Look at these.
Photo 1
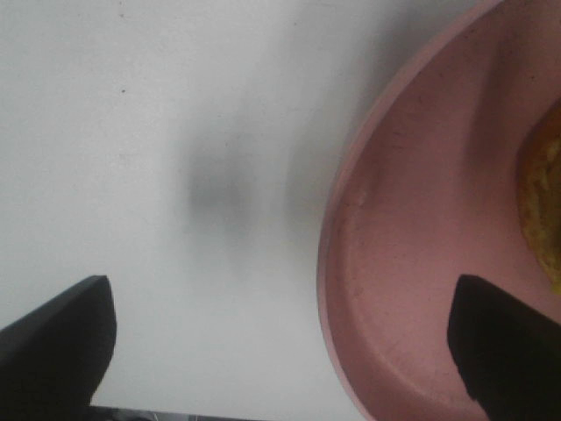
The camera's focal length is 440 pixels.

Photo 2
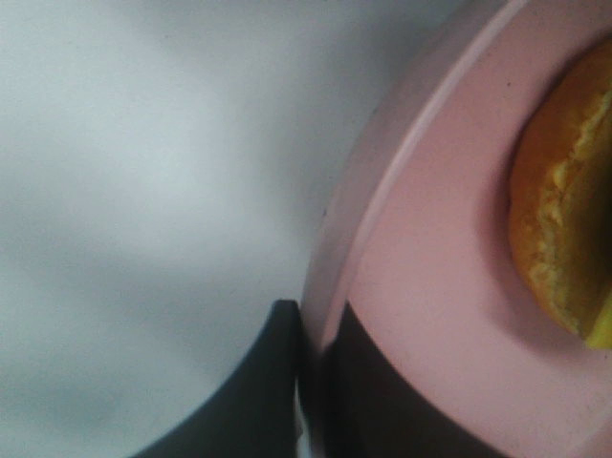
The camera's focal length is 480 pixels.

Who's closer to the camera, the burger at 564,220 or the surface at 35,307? The burger at 564,220
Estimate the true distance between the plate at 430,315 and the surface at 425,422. 3 inches
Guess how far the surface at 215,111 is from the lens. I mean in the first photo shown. 6 inches
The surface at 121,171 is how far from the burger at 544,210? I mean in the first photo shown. 6 inches
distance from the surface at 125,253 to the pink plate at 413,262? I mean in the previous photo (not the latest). 5 inches
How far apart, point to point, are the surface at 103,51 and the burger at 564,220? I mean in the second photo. 6 inches
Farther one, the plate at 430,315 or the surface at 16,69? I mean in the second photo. The surface at 16,69
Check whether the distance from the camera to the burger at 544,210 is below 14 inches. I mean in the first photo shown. Yes
